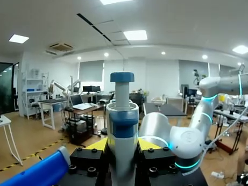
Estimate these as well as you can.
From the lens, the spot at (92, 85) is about 5.86 metres away.
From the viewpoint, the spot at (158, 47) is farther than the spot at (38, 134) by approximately 1.40 metres.
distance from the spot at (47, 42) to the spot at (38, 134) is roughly 2.80 metres
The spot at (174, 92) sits 4.97 metres from the camera.
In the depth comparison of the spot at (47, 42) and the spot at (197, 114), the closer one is the spot at (197, 114).
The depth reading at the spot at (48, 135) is 2.17 metres.
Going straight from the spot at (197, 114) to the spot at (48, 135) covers 2.91 metres.
